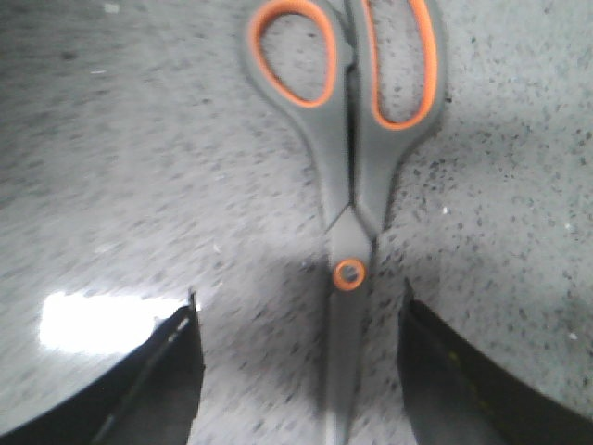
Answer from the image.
Report the depth value at pixel (406, 424). Report lengths in metres. Digits only.
Answer: 0.173
Depth reading at pixel (515, 210) (metres)? Digits only.
Answer: 0.182
Estimate the distance that separates pixel (137, 165) and pixel (406, 424). Report lengths in metres. Digits only.
Answer: 0.142
Please determine how far apart pixel (221, 284) and pixel (210, 151) are. Report lengths in metres. Digits only.
Answer: 0.052
Could you work out the distance between pixel (515, 210) and pixel (290, 103) (metres)? Digits only.
Answer: 0.099
